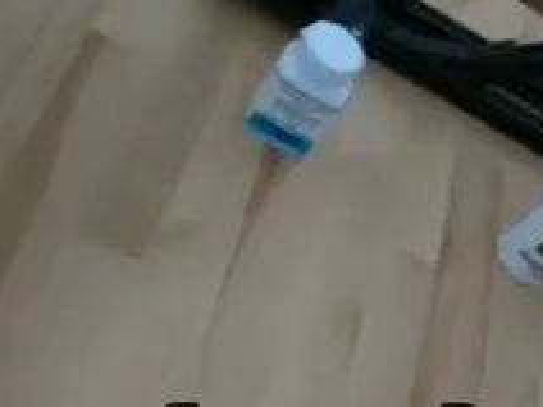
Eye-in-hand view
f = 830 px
Estimate depth: the spot at pixel [39, 75]. -> 0.517m.
Looking at this photo, is the spot at pixel [157, 293] farther from the camera than the spot at pixel [75, 52]? Yes or no? -> No.
Of the spot at pixel [3, 37] and the spot at pixel [72, 372], which sits deeper in the scene? -> The spot at pixel [3, 37].
What depth does the camera see the spot at pixel [211, 272] at? -> 0.492m.
Measure how far the spot at pixel [75, 52] and the spot at pixel [3, 37] are from each other. -> 0.045m.
Camera-to-spot at pixel [26, 37] range? -> 0.529m.
How far is the spot at pixel [72, 372] from the spot at pixel [211, 272]? -> 0.109m.
